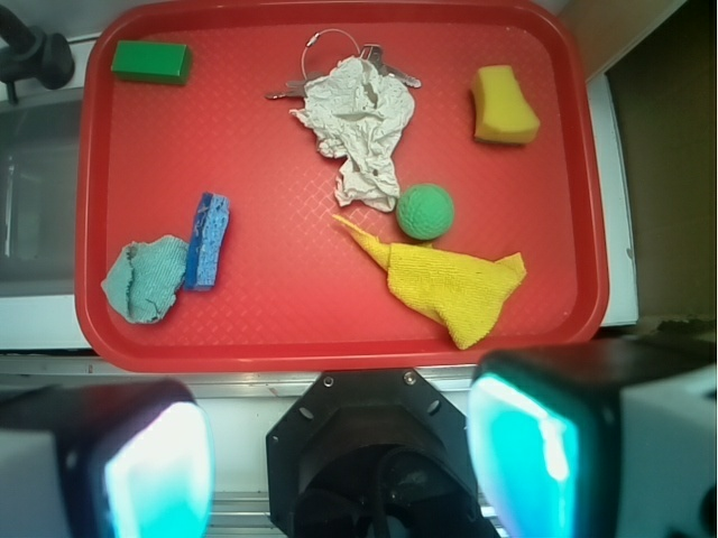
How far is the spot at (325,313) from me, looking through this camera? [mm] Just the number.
280
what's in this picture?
a red tray seen from above holds a green block, a crumpled white paper or cloth with keys, yellow and blue sponges, a green ball, and yellow and teal cloths, with a gripper at the bottom edge.
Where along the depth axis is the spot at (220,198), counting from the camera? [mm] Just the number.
259
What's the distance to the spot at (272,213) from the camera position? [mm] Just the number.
281
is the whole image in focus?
no, the tray and its items look fairly sharp but the gripper parts at the bottom are blurry.
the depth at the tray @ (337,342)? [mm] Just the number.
280
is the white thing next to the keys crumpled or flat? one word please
crumpled
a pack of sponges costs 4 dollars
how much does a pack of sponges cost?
a pack of sponges costs 4 dollars.
